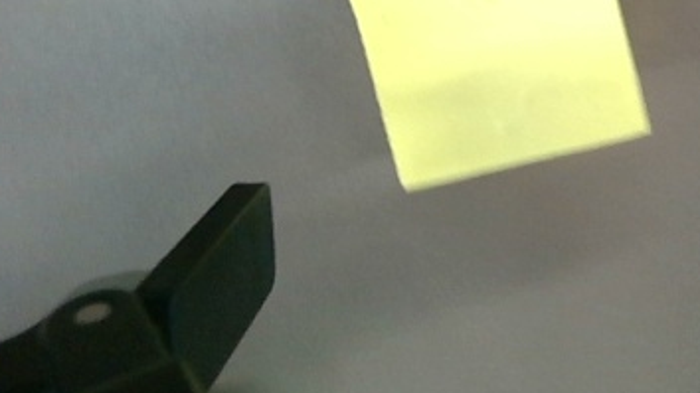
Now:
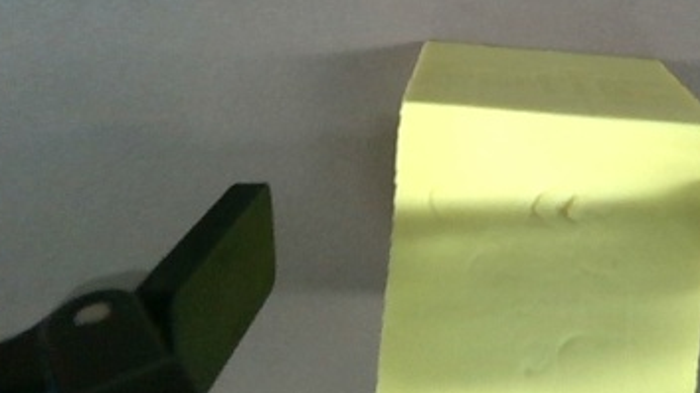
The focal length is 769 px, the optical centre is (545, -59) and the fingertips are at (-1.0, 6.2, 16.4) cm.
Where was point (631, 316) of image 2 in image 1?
[570, 60]
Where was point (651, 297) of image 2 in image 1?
[580, 40]
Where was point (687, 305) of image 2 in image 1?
[611, 39]
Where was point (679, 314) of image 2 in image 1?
[608, 49]
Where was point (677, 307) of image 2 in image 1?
[604, 43]
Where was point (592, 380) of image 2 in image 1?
[557, 120]
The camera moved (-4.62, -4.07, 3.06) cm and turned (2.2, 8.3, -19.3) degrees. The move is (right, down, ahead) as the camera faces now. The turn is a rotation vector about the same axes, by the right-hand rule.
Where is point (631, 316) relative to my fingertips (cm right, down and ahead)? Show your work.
In image 1: (570, 60)
Lens distortion: small
Without the rotation = (570, 60) rotated by (-2.2, -8.3, 19.3) degrees = (414, 74)
Shift in y = 74 - 316 = -242 px
Pixels from centre = 74 - (-59) = 133 px
Depth = (focal length × move down - pixels from centre × move ahead) / shift = (769 × (-4.07) - 133 × 3.06) / (-242) = (-3129.83 - 406.98) / (-242) = -3536.81 / (-242) = 14.6 cm
Right of the camera = (x - centre x) × depth / focal length = (631 - 545) × 14.6 / 769 = 1.6 cm
Down from the camera = (y - centre y) × depth / focal length = (316 - (-59)) × 14.6 / 769 = 7.1 cm
Offset = (right, down, depth) - fingertips = (1.6, 7.1, 14.6) - (-1.0, 6.2, 16.4) = (2.6, 0.9, -1.8) cm
Would closing now pinch that exact spot? maybe
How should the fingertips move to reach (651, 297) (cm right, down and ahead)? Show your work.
In image 1: (580, 40)
Lens distortion: small
Without the rotation = (580, 40) rotated by (-2.2, -8.3, 19.3) degrees = (430, 58)
Shift in y = 58 - 297 = -239 px
Pixels from centre = 58 - (-59) = 117 px
Depth = (focal length × move down - pixels from centre × move ahead) / shift = (769 × (-4.07) - 117 × 3.06) / (-239) = (-3129.83 - 358.02) / (-239) = -3487.85 / (-239) = 14.6 cm
Right of the camera = (x - centre x) × depth / focal length = (651 - 545) × 14.6 / 769 = 2.0 cm
Down from the camera = (y - centre y) × depth / focal length = (297 - (-59)) × 14.6 / 769 = 6.8 cm
Offset = (right, down, depth) - fingertips = (2.0, 6.8, 14.6) - (-1.0, 6.2, 16.4) = (3.0, 0.6, -1.8) cm
Would closing now pinch that exact spot? maybe
